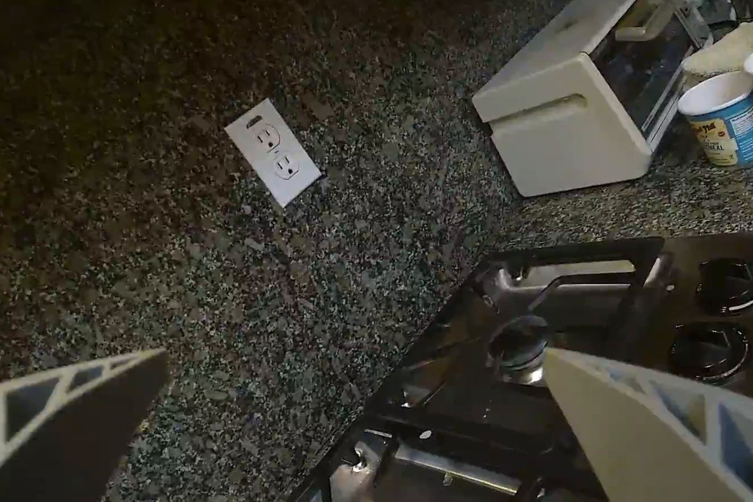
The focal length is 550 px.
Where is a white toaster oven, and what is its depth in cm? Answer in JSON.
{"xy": [577, 110], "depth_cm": 70.2}
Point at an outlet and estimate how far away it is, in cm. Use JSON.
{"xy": [259, 133], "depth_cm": 63.5}
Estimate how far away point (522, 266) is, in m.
0.67
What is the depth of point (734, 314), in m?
0.42
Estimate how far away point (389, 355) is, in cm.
69.8
